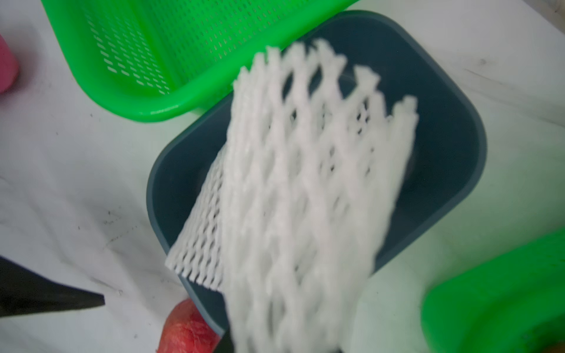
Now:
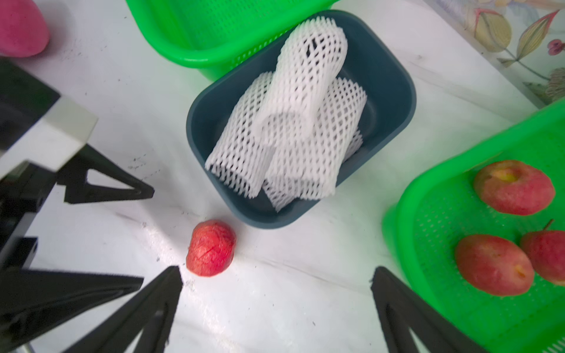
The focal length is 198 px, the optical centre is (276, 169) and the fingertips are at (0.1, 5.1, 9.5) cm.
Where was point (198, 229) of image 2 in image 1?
[169, 327]
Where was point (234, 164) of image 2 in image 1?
[201, 273]
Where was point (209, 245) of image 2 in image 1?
[181, 352]
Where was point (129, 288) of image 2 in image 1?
out of view
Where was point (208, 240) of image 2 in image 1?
[179, 345]
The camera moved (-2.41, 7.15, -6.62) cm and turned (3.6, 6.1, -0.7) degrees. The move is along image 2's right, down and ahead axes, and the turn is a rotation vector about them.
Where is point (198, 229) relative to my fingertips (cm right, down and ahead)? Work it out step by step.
In image 1: (169, 327)
Lens distortion: small
With the camera's turn undone = (169, 327) rotated by (-3.6, -6.1, 0.7) degrees = (130, 359)
Disparity in y = 359 - 229 = 130 px
Pixels from centre = 359 - 169 = 190 px
Depth = (focal length · move down - pixels from centre · move ahead) / disparity = (198 · 7.15 - 190 · (-6.62)) / 130 = (1415.7 - (-1257.8)) / 130 = 2673.5 / 130 = 20.6 cm
Right of the camera ≈ -8.0 cm
Down from the camera ≈ 5.8 cm
From the fingertips = (right, down, depth) - fingertips = (-8.0, 5.8, 20.6) - (0.1, 5.1, 9.5) = (-8.1, 0.7, 11.1) cm
Between the fingers? no
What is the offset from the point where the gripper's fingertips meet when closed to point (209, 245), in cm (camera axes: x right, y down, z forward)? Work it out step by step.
In image 1: (181, 352)
Lens distortion: small
With the camera's turn undone = (181, 352) rotated by (-3.6, -6.1, 0.7) degrees = (143, 388)
Disparity in y = 388 - 245 = 143 px
Pixels from centre = 388 - 169 = 219 px
Depth = (focal length · move down - pixels from centre · move ahead) / disparity = (198 · 7.15 - 219 · (-6.62)) / 143 = (1415.7 - (-1449.78)) / 143 = 2865.48 / 143 = 20.0 cm
Right of the camera ≈ -6.7 cm
Down from the camera ≈ 7.2 cm
From the fingertips = (right, down, depth) - fingertips = (-6.7, 7.2, 20.0) - (0.1, 5.1, 9.5) = (-6.8, 2.1, 10.5) cm
Between the fingers? no
